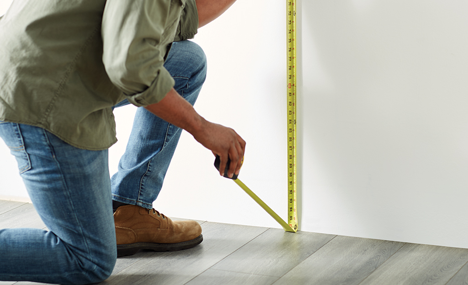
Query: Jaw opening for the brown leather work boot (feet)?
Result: 0.3
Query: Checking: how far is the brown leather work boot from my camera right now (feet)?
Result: 6.3
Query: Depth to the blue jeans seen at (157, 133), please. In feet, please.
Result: 6.3
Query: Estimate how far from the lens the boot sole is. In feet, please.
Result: 6.3
